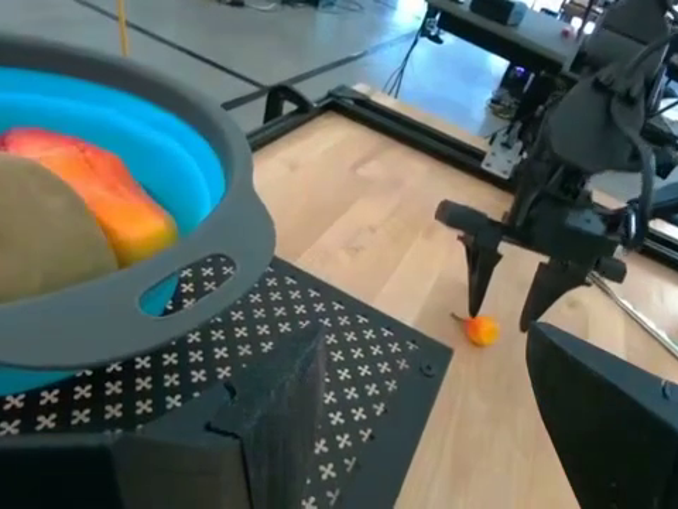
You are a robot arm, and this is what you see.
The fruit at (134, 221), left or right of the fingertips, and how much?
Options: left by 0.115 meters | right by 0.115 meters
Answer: left by 0.115 meters
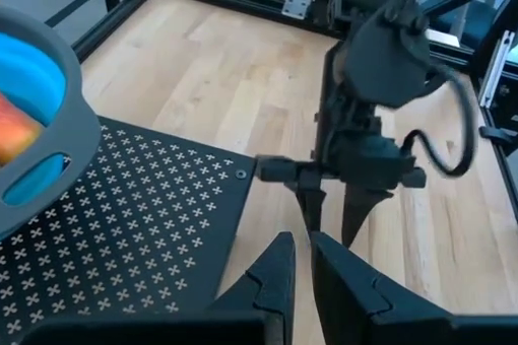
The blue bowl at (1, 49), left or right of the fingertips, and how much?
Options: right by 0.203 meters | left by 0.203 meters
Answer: left by 0.203 meters
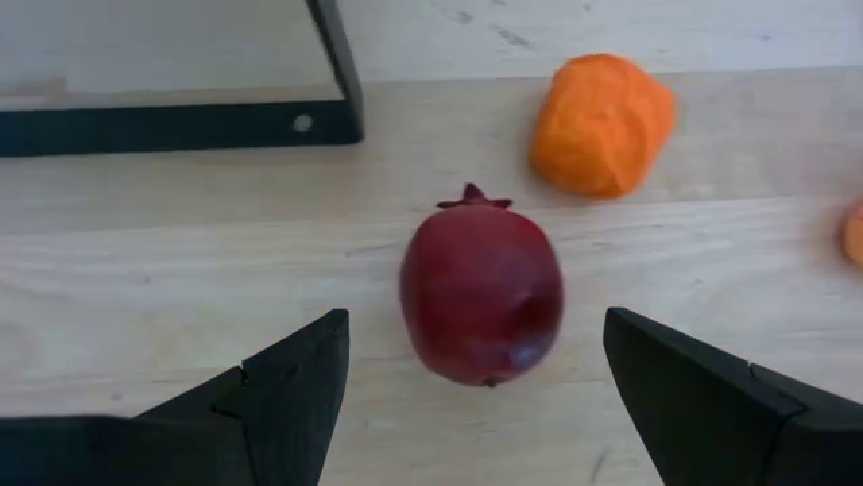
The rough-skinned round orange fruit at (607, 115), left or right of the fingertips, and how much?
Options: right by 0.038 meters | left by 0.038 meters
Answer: right by 0.038 meters
